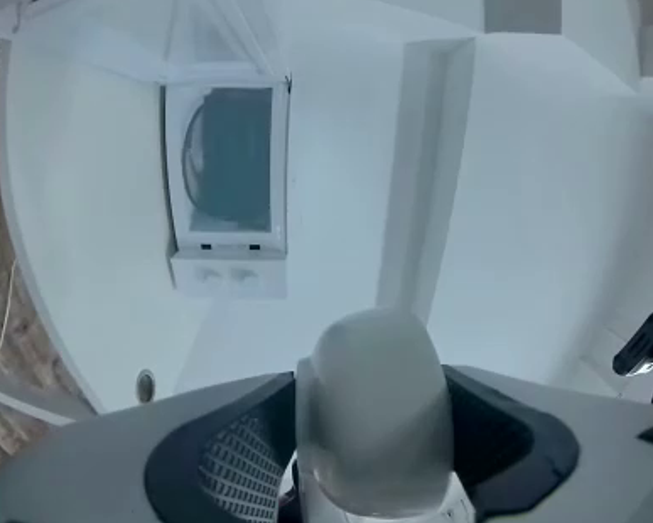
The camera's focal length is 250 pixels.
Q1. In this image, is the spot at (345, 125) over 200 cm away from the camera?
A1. No.

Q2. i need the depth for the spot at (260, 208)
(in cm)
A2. 49.2 cm.

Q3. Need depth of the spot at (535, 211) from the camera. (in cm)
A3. 69.6 cm.

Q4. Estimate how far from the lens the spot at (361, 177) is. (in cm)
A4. 75.5 cm.

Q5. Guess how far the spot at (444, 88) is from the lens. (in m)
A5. 0.633 m.

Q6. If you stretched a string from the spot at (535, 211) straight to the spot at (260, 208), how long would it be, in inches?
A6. 34.8 in.

